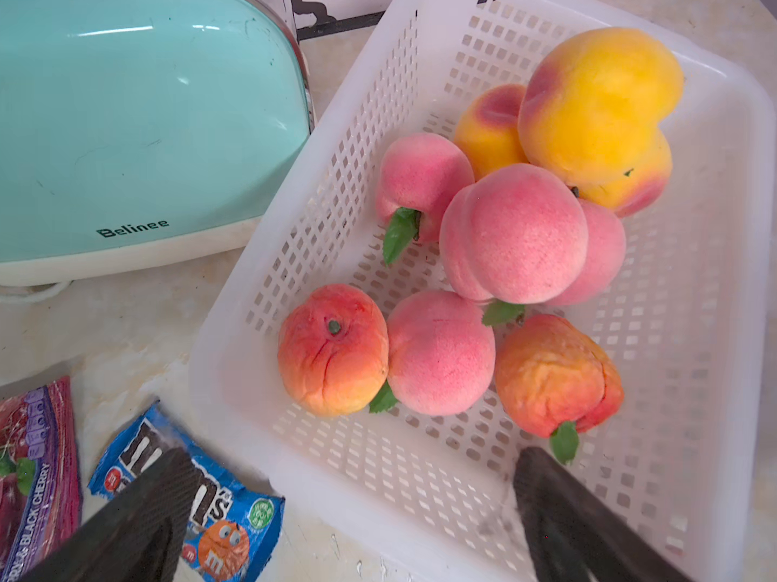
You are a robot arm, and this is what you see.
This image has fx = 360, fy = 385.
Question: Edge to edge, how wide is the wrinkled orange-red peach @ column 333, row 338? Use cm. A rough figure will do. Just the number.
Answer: 6

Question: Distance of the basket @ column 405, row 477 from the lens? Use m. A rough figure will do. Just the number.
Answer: 0.20

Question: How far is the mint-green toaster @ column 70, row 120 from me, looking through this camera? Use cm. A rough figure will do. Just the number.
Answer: 15

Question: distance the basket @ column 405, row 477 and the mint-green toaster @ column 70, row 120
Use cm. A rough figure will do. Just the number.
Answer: 23

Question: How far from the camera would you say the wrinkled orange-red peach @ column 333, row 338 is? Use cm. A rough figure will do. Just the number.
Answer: 20

